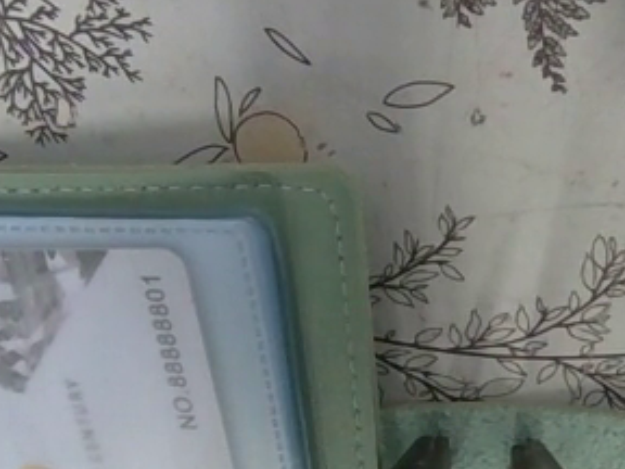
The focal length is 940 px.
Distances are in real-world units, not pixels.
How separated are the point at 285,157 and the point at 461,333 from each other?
0.036 metres

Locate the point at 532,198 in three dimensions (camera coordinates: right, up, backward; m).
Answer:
(0.031, 0.005, -0.129)

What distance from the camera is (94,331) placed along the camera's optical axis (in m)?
0.142

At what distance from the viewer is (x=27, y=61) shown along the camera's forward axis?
137 millimetres

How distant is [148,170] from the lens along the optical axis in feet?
0.456

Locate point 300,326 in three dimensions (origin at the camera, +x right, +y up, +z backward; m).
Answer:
(-0.001, -0.014, -0.140)

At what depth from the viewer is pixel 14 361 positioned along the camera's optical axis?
0.479 ft

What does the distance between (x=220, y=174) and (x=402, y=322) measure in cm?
3.4

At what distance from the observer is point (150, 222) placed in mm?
134

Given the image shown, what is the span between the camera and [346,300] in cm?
13.8

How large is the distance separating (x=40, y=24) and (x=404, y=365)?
6.8 cm

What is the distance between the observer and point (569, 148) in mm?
125

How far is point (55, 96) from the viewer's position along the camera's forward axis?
0.454ft

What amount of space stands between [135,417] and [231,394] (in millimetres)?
16

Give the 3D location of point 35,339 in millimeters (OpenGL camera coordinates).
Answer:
(-39, -16, -144)

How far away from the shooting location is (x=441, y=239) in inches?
5.28

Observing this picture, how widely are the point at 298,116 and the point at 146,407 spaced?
50mm

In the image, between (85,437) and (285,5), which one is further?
(85,437)
